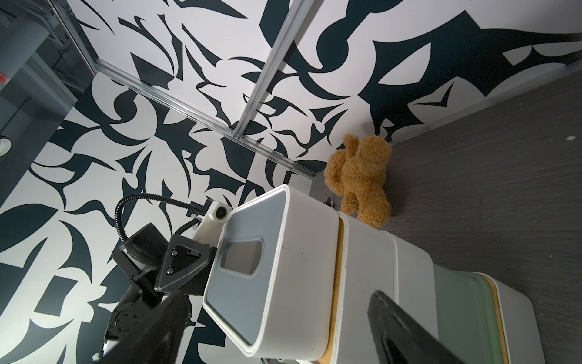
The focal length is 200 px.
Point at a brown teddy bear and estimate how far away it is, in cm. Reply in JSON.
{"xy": [356, 173], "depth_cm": 56.1}
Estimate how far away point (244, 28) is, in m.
0.459
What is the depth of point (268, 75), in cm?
52.6
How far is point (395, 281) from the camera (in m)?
0.188
